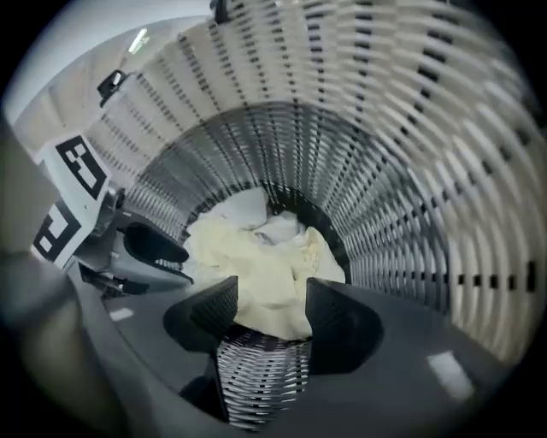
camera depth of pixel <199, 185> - 10.0in
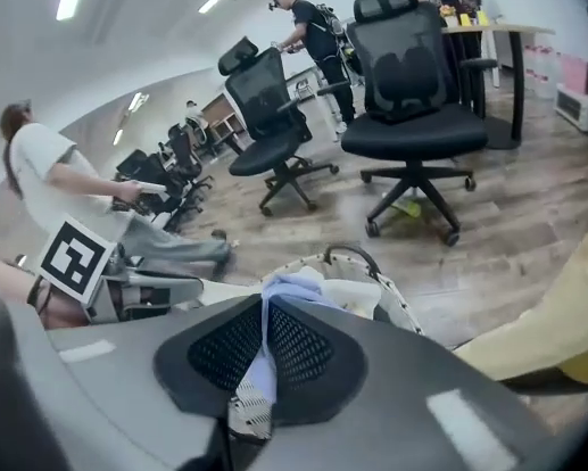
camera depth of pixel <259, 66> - 31.5in
